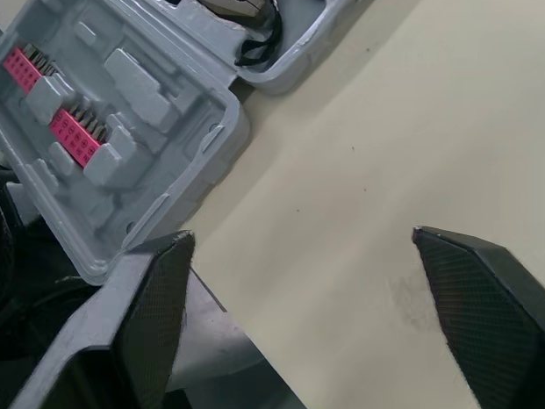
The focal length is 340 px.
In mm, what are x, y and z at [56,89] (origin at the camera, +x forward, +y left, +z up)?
(211, 134, 71)

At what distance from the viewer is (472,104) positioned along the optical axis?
14.4cm

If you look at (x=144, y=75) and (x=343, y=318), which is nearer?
(x=343, y=318)

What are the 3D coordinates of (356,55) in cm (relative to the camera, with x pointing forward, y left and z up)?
(16.7, -4.1, 7.2)

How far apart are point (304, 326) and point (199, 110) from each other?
0.12m

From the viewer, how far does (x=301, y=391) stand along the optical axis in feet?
0.48

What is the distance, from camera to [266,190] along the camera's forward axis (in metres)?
0.17

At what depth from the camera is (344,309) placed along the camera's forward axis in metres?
0.15

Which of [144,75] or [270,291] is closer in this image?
[270,291]

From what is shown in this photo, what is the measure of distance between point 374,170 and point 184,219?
0.10m

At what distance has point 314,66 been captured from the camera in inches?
6.84

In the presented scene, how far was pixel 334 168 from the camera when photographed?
0.526ft

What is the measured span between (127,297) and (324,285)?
0.10 metres

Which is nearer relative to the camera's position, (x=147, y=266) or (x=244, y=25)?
(x=147, y=266)

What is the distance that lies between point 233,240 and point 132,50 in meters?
0.13

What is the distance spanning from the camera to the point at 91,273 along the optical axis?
17.3 centimetres

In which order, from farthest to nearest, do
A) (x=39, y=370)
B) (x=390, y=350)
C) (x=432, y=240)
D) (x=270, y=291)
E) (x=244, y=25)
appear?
1. (x=244, y=25)
2. (x=270, y=291)
3. (x=390, y=350)
4. (x=432, y=240)
5. (x=39, y=370)

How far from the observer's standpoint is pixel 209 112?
0.580ft

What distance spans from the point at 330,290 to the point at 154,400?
97mm

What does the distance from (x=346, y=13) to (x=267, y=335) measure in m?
0.15

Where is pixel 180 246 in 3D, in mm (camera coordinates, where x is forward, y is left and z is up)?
(89, 24, -11)

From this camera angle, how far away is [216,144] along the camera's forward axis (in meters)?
0.16

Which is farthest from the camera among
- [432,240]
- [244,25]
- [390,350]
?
[244,25]
